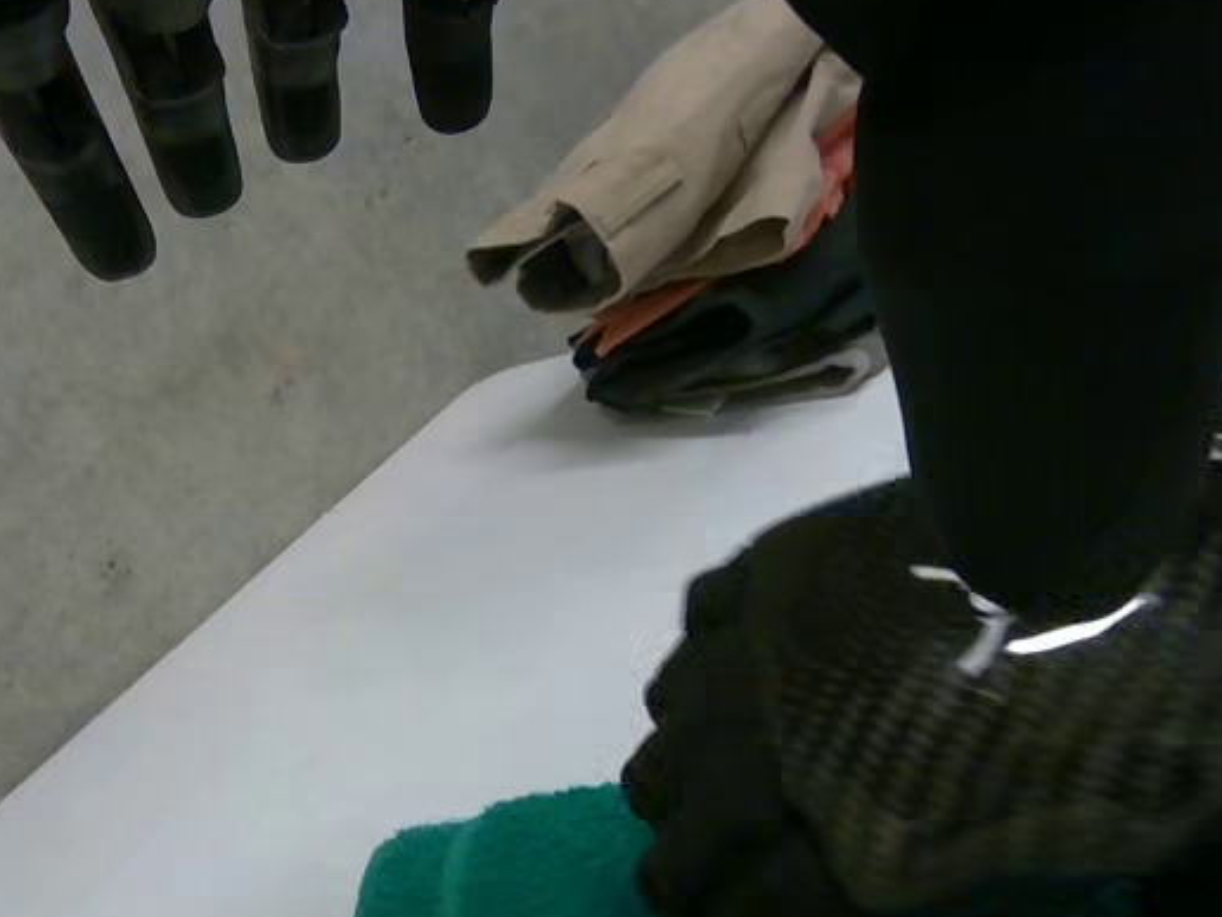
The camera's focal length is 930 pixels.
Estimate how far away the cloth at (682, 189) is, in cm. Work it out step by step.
Physical span ~ 12.4 cm
Edge pixels: (610, 117), (757, 265)
Span in pixels = sqrt((757 - 610)**2 + (265 - 117)**2) = 209 px
Distance from the camera = focal length * physical span / span in pixels = 930 * 12.4 / 209 = 55.2 cm
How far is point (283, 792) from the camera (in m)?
0.438
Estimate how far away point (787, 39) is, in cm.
54.0
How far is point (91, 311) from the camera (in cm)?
67.0
